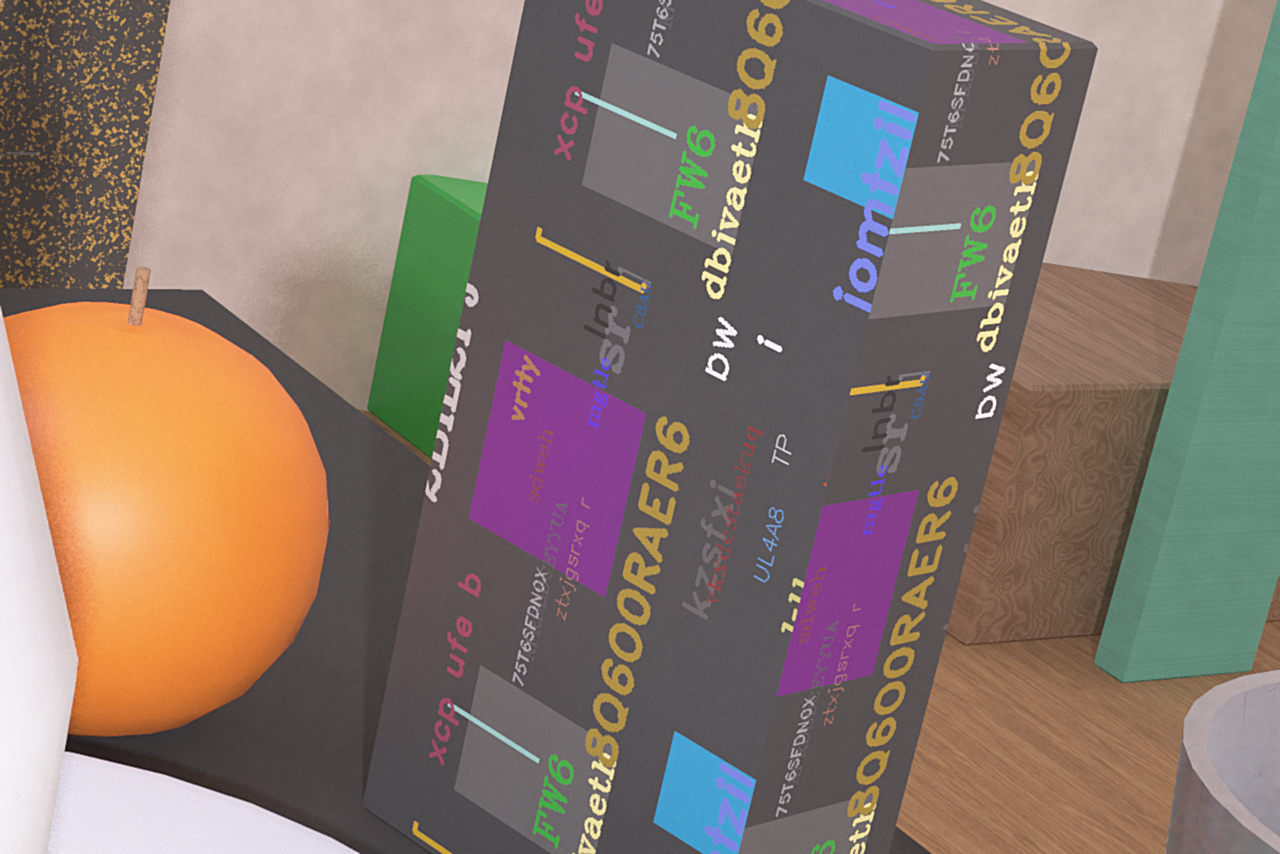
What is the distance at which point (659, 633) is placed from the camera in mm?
527

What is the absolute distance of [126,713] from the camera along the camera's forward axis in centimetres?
56.3

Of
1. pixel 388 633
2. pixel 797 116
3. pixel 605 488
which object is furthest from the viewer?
pixel 388 633

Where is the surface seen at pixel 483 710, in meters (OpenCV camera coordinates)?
(-0.027, 0.048, 0.557)

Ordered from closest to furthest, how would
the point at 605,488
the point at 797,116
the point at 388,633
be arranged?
the point at 797,116 < the point at 605,488 < the point at 388,633

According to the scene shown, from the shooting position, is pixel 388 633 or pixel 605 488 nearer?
pixel 605 488

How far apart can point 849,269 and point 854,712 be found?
78 millimetres

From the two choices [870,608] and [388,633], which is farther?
[388,633]

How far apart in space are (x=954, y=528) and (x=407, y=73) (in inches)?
95.37

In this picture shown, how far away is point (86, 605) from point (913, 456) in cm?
14.2

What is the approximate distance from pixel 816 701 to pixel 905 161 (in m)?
0.091

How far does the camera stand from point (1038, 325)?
2878 millimetres

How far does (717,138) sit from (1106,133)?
2594mm

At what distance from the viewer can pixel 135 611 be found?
0.549 metres

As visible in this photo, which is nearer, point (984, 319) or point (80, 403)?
point (984, 319)

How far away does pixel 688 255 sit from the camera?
51.4 cm

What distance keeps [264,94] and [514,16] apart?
0.763 ft

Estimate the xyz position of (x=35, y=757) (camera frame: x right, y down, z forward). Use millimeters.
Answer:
(-50, 28, 273)

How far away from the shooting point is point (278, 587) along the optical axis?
22.28 inches

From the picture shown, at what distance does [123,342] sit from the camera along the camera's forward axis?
1.852 ft

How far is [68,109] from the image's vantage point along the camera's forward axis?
87.5 centimetres

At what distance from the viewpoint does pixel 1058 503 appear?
2.768 m

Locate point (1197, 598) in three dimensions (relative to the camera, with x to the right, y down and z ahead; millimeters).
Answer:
(473, 146, 2777)
